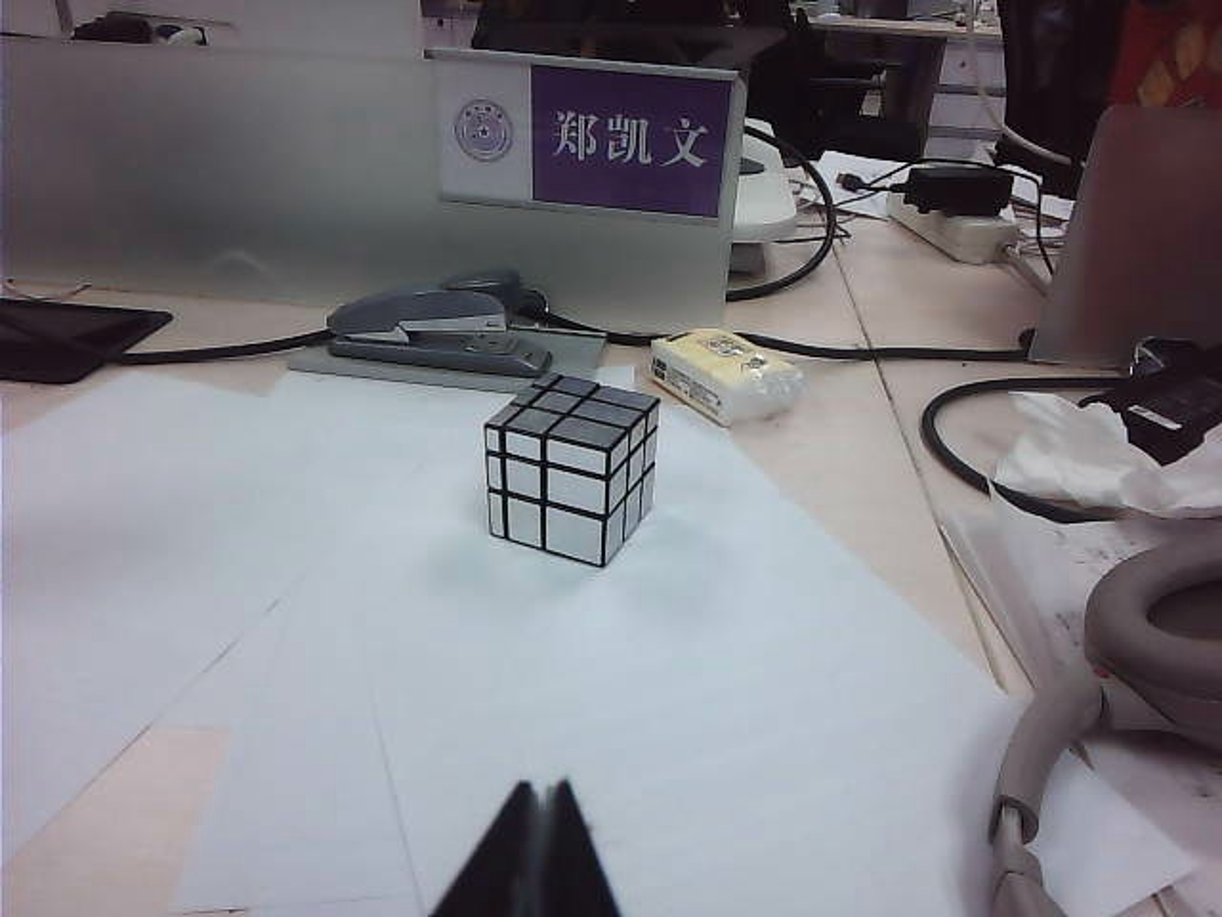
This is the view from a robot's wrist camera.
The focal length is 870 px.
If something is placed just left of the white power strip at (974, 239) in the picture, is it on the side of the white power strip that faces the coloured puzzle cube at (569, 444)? yes
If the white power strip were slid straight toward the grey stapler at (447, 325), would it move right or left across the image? left
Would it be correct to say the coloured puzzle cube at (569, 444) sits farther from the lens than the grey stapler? no
